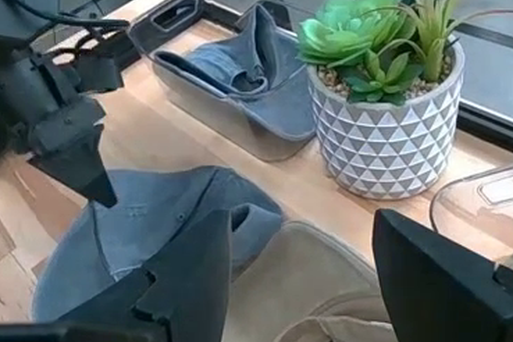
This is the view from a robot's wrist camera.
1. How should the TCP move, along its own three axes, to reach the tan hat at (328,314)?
3.6 cm to the right; 17.5 cm down; 17.2 cm forward.
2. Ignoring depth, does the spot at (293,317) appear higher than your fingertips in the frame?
No.
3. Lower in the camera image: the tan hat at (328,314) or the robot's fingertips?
The tan hat at (328,314).
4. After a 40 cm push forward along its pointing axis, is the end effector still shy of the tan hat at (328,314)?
No.
